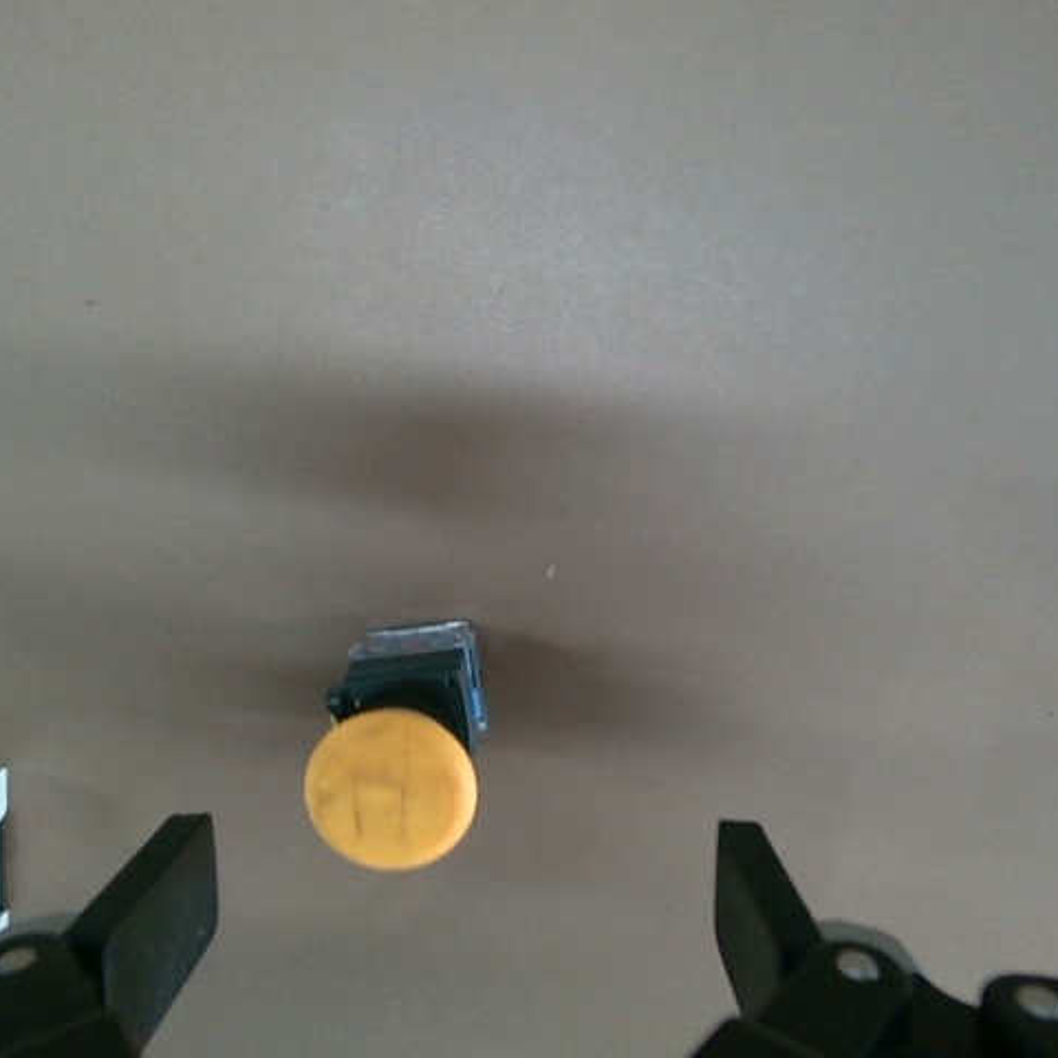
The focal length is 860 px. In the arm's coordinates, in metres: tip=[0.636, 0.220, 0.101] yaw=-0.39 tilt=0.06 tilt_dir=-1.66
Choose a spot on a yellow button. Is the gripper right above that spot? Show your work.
Yellow button: pixel (391, 785)
Where the gripper would land: (478, 772)
Offset right in the picture ~ -0.020 m
Offset up in the picture ~ -0.002 m
Picture right, in the arm's axes = (cos(yaw), sin(yaw)) = (cos(-0.39), sin(-0.39)) = (0.925, -0.380)
Picture up, in the arm's axes = (-sin(yaw), cos(yaw)) = (0.380, 0.925)
Move = offset right * picture right + offset up * picture up = -0.020 * (0.925, -0.380) + (-0.002) * (0.380, 0.925) = (-0.019, 0.006) m
Target = tip + move = (0.636, 0.220) + (-0.019, 0.006) = (0.617, 0.226) m
Distance to move = sqrt((-0.019)**2 + 0.006**2) = 0.01992 m
Lined up (within 0.02 m)? 0.01992 < 0.02, so yes
